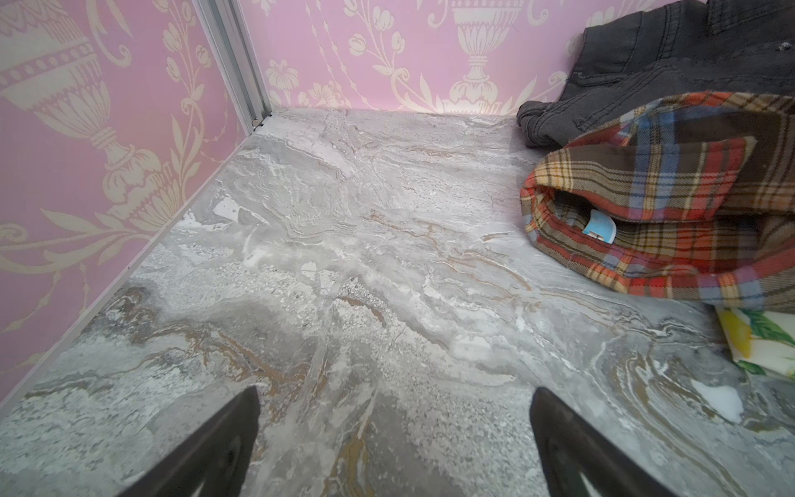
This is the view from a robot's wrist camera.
[request] If this photo were flipped vertically, which side would the grey garment at (685, 47) be on, left or right?
(A) left
(B) right
[reply] B
[request] Suppose the grey garment at (685, 47) gets bumped leftward in the photo. Does that move it toward the centre?
(A) yes
(B) no
[reply] A
